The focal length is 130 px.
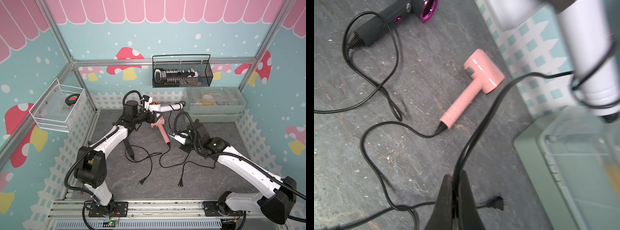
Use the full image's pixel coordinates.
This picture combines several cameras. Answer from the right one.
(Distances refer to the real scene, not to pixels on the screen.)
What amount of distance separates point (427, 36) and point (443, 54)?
0.220 feet

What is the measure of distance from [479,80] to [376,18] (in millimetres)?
288

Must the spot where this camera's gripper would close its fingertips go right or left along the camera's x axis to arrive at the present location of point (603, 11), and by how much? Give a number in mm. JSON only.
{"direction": "right", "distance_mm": 147}

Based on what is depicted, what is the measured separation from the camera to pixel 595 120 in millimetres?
322

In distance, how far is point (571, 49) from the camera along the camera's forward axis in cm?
16.6

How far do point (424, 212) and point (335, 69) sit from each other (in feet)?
1.109

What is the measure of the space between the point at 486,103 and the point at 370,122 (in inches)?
12.82

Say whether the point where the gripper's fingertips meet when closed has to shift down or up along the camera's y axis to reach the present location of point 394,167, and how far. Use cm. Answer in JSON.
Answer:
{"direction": "down", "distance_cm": 5.5}

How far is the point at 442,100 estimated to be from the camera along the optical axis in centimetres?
35.0

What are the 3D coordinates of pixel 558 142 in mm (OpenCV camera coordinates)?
(213, 60, 333)

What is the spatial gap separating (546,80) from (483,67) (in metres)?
0.264

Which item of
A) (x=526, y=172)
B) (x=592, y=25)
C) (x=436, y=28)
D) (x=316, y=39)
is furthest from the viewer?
(x=526, y=172)

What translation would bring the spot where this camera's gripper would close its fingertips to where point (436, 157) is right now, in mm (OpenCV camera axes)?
(-65, 49, 212)

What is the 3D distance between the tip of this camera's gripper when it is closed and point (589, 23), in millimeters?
199

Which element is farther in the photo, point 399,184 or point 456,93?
point 456,93

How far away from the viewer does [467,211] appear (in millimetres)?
65

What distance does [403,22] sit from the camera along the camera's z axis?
33.6 centimetres

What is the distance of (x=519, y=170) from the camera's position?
0.437 metres

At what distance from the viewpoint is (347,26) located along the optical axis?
0.822 feet

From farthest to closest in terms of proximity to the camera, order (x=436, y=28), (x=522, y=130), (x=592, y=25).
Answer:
(x=522, y=130), (x=436, y=28), (x=592, y=25)

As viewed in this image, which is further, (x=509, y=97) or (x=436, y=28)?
(x=509, y=97)

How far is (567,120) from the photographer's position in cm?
37.6

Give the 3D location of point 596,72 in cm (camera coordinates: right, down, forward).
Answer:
(15.1, -4.7, 16.9)

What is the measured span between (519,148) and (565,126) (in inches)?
5.01

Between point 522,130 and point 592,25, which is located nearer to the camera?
point 592,25

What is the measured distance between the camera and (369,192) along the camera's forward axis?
22.8 centimetres

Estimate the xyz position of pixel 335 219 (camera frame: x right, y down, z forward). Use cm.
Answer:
(-22.3, 16.6, 19.8)
